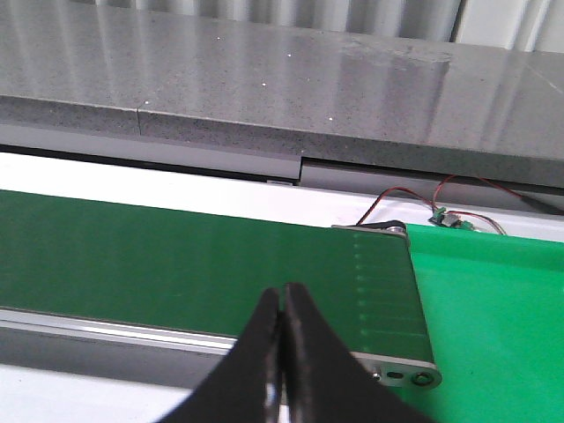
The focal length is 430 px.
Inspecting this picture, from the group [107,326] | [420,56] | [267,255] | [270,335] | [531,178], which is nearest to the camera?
[270,335]

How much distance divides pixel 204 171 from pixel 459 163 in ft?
1.13

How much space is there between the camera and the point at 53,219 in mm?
407

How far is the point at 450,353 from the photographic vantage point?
392 millimetres

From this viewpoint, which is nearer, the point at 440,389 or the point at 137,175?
the point at 440,389

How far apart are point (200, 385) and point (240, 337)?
1.7 cm

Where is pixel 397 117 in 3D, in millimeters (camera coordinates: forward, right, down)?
(612, 159, -120)

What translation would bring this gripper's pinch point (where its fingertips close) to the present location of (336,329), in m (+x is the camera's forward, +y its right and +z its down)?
(0.214, 0.038, 0.065)

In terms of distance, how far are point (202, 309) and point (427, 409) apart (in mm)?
196

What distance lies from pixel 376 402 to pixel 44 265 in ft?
1.19

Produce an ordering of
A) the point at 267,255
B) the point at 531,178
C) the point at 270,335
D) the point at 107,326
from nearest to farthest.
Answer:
1. the point at 270,335
2. the point at 107,326
3. the point at 267,255
4. the point at 531,178

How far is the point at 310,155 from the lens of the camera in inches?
22.49

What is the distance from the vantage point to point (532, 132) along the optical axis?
23.63 inches

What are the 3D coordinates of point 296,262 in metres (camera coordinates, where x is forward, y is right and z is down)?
(0.388, 0.010, 0.054)

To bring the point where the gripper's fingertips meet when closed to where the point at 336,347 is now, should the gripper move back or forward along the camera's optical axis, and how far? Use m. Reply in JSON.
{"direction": "back", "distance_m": 0.035}

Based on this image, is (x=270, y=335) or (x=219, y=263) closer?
(x=270, y=335)

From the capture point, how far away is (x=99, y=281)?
35.1cm

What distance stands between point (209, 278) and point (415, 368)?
0.575 feet

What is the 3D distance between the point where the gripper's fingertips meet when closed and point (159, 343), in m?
0.23

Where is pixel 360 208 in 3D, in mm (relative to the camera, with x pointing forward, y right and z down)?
(574, 101, 8)

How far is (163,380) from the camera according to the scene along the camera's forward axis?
1.143 ft

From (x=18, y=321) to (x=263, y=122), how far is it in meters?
0.35

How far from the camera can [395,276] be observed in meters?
0.38

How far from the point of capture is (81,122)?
1.901 feet

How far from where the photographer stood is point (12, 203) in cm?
42.2

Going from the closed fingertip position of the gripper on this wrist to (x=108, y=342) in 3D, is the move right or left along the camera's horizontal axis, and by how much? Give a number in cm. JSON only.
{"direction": "left", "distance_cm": 13.2}

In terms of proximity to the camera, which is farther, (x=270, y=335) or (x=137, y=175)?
(x=137, y=175)
